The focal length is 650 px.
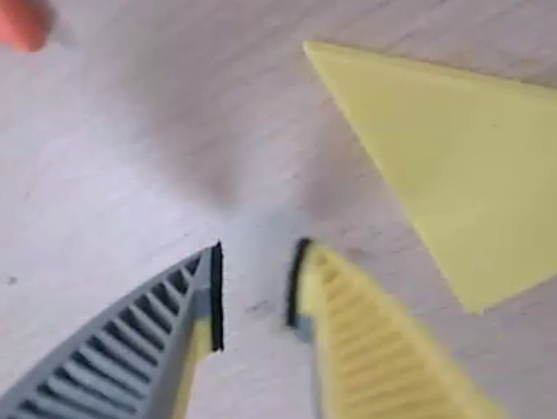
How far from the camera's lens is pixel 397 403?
0.298 ft

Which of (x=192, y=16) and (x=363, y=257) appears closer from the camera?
(x=192, y=16)

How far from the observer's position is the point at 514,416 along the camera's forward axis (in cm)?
16.8

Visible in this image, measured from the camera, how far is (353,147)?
0.414 feet

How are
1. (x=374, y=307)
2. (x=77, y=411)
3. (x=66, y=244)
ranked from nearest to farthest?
1. (x=77, y=411)
2. (x=374, y=307)
3. (x=66, y=244)

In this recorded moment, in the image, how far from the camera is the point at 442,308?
0.148 m

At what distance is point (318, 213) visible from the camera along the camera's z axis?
13.3cm

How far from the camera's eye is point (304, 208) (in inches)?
5.20

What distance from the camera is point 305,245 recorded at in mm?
133

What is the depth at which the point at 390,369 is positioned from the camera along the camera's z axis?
97mm

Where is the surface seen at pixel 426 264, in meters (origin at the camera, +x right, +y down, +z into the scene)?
(0.031, 0.012, 0.142)

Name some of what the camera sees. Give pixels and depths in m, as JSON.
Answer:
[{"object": "yellow triangle", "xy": [527, 172], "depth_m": 0.131}]

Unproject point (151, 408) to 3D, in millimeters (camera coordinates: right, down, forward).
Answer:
(-17, 27, 89)

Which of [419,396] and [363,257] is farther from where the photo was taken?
[363,257]

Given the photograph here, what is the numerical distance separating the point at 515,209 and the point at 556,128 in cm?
1.8

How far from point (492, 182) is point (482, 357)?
0.047 m
